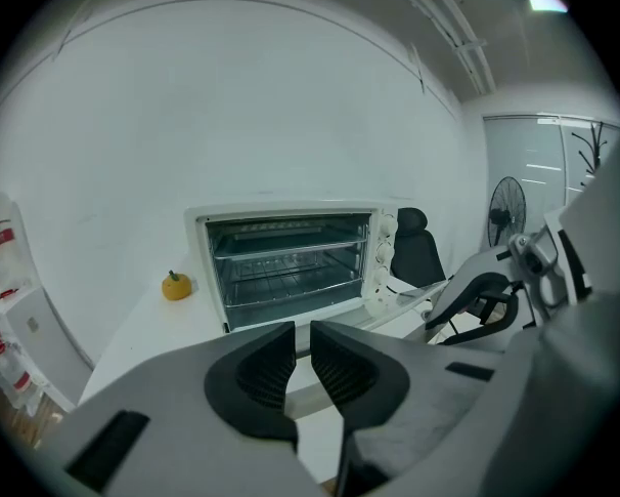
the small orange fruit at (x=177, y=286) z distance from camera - 14.9 inches
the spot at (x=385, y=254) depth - 13.2 inches
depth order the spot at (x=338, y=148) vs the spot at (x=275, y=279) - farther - the spot at (x=338, y=148)
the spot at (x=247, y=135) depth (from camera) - 17.7 inches
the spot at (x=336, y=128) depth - 22.9 inches
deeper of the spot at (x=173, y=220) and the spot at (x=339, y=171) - the spot at (x=339, y=171)
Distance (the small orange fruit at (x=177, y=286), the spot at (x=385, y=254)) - 23.2 inches
